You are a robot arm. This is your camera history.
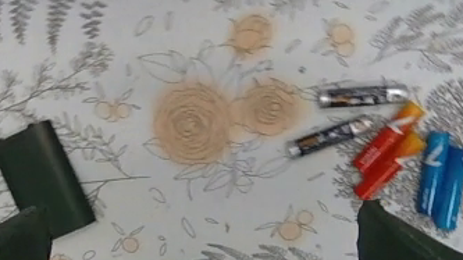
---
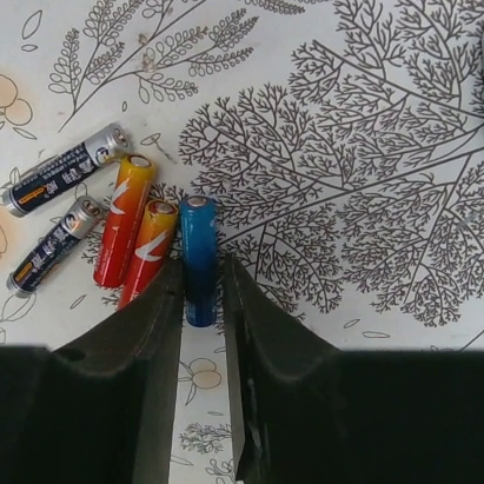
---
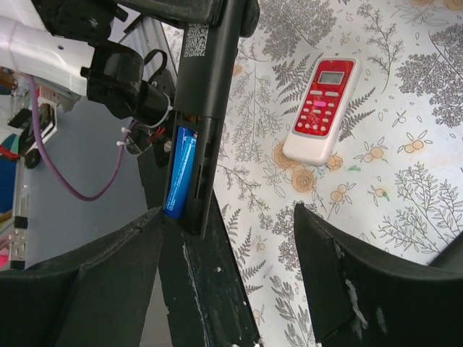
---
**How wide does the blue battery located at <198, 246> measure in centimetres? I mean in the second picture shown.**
1.0 cm

